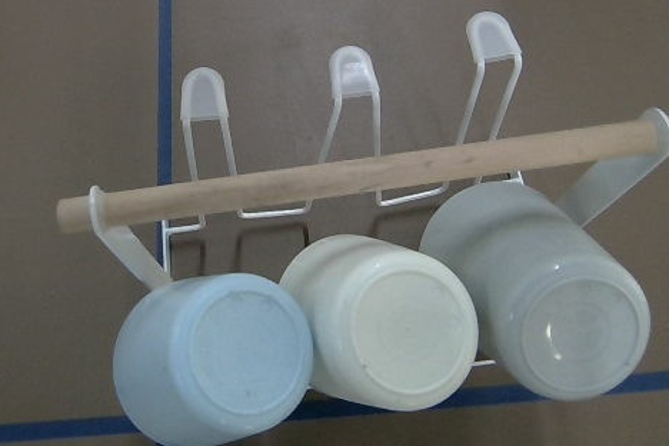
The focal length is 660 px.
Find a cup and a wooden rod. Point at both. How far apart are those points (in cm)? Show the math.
Cup: pixel (563, 315), depth ≈ 23.9 cm
Wooden rod: pixel (576, 146), depth ≈ 25.4 cm
Difference in the image plane ≈ 6.2 cm
Depth difference = 25.4 - 23.9 = 1.5 cm
Total distance = sqrt(difference in the image plane^2 + depth difference^2) = sqrt(6.2^2 + 1.5^2) = 6.4 cm
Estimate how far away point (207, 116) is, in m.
0.286
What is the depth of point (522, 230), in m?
0.270
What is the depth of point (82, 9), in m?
0.510
